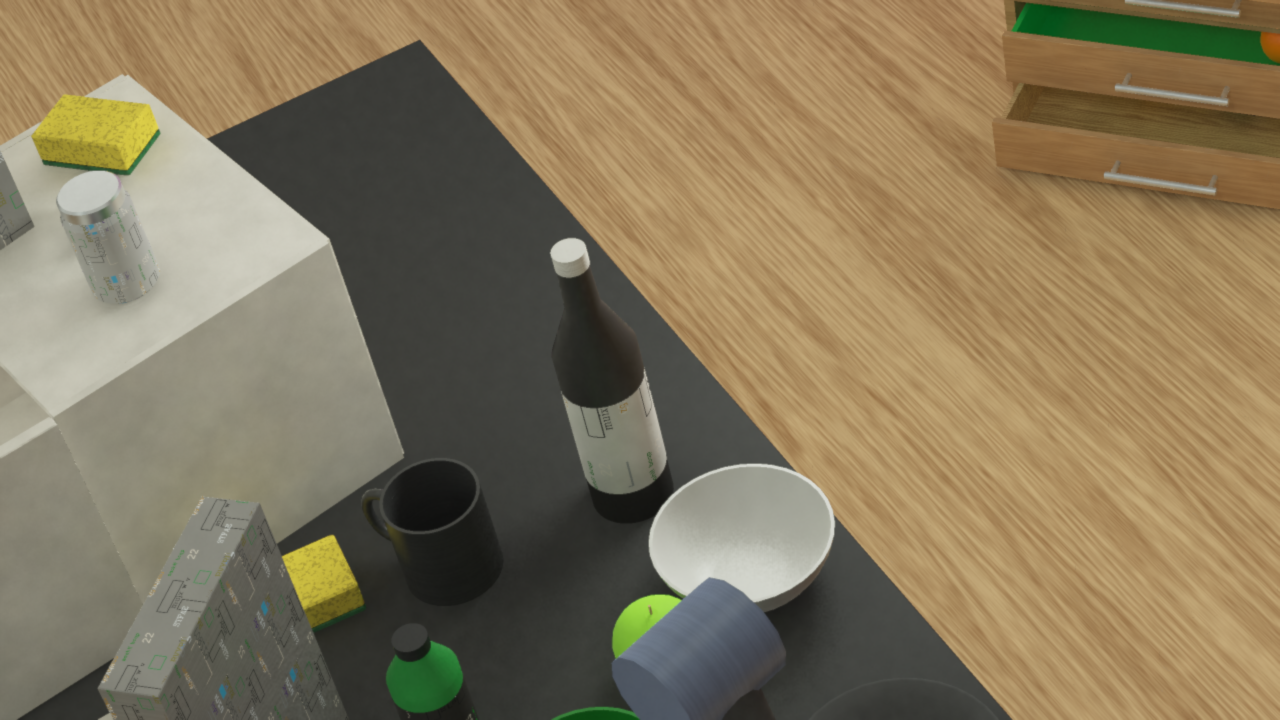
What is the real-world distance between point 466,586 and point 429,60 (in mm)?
814

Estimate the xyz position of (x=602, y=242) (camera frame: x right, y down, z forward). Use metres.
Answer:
(-0.056, -0.176, 3.954)

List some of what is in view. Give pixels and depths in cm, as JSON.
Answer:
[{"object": "mug", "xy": [446, 551], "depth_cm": 231.0}, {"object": "bottle", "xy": [607, 397], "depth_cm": 228.1}]

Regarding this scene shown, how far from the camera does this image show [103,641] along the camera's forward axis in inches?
93.14

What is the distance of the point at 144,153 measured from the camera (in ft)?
8.057

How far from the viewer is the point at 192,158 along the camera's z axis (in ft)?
8.011

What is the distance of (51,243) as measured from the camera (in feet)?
7.837

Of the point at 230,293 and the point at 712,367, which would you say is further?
the point at 712,367

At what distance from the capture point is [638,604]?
2227 mm

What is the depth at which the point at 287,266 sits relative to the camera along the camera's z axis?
2.304m

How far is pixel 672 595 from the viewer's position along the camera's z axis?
2.320 metres

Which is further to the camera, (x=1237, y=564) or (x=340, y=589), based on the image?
(x=1237, y=564)

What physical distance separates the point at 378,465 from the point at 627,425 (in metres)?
0.299

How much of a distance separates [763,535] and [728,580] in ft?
0.187

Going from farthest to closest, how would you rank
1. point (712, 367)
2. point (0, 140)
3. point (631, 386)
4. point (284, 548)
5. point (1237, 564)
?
point (0, 140), point (712, 367), point (1237, 564), point (284, 548), point (631, 386)

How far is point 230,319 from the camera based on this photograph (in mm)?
2289

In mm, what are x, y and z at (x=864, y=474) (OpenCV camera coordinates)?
(299, 153, 3519)

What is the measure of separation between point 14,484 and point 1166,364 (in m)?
1.831
